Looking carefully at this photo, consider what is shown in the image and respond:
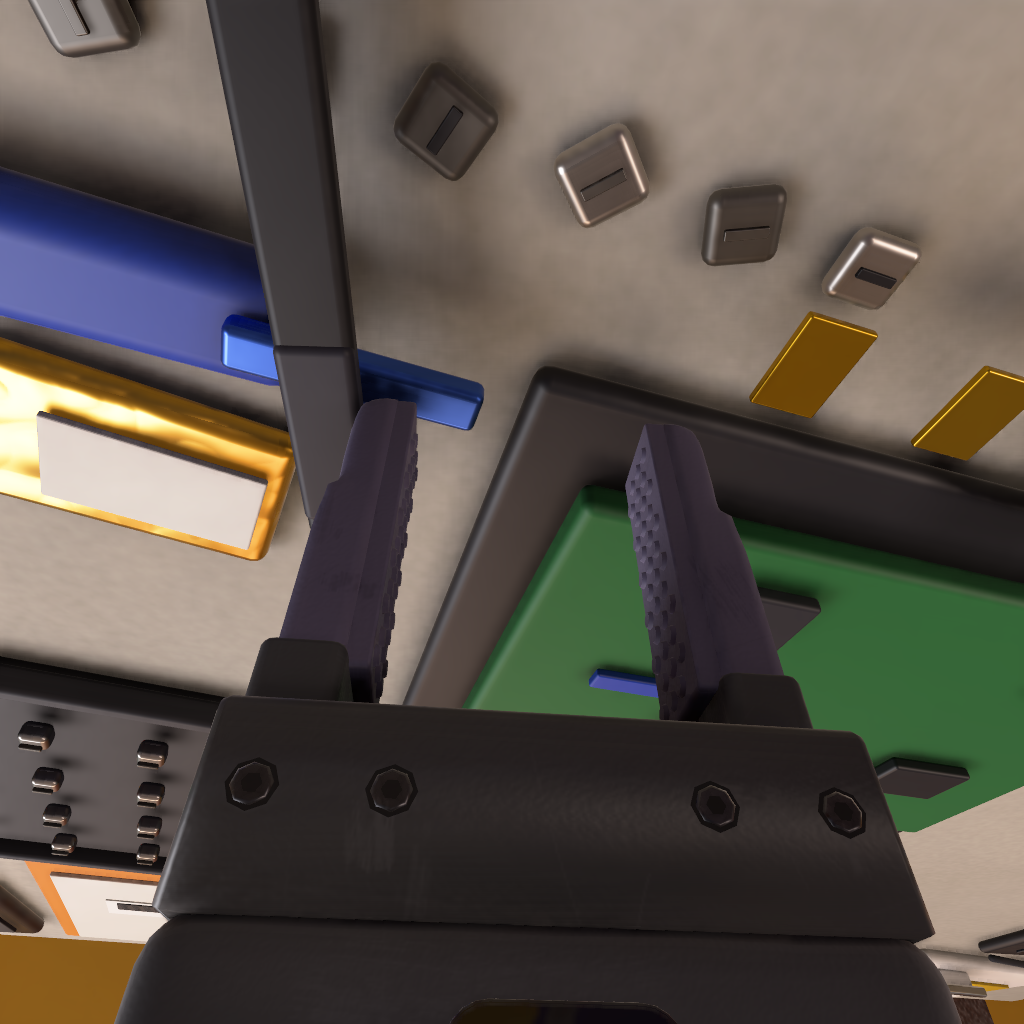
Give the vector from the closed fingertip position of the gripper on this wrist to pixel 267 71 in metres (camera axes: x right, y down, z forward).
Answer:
(-0.036, -0.046, -0.040)

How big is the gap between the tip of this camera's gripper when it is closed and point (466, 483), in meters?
0.049

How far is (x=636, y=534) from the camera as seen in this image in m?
0.125

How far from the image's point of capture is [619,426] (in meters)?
0.151

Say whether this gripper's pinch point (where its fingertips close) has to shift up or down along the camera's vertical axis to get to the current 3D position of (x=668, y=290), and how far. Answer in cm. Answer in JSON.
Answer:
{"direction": "up", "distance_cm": 3.2}

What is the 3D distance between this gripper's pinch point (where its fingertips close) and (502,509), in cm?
4.4

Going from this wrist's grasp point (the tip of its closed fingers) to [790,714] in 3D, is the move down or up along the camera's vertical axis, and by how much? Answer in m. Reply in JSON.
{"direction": "down", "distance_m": 0.038}

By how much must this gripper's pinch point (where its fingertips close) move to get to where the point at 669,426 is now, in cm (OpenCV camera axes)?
(2.6, -0.3, -0.6)

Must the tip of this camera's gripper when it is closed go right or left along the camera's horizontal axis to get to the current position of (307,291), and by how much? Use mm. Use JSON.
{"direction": "left", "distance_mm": 36}

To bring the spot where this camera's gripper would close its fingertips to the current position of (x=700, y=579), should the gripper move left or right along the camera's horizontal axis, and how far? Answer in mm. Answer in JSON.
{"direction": "right", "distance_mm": 25}

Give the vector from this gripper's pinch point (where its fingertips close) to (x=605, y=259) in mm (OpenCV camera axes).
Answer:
(15, -36, 1)

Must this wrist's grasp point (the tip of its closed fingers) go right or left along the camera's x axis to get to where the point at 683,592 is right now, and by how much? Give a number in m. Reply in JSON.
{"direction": "right", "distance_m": 0.022}

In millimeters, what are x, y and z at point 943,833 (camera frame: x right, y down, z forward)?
(245, 182, 379)

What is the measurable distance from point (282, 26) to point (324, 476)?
0.238ft

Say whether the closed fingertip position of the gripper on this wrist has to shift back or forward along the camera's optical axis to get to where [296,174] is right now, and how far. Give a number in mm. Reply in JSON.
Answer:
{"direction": "back", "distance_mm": 32}

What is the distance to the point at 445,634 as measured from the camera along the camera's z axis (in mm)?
216

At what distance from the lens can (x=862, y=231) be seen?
12.3 centimetres

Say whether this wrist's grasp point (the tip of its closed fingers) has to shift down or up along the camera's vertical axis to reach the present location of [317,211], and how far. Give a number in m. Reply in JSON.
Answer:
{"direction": "up", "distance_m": 0.033}
